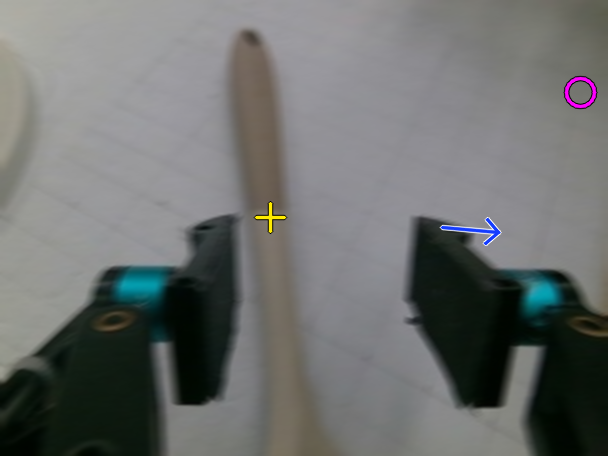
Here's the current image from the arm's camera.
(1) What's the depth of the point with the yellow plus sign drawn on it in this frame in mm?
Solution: 180
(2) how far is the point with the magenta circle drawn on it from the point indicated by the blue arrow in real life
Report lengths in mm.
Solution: 108
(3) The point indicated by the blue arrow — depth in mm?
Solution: 184
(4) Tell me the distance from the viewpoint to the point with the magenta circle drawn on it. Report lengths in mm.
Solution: 228
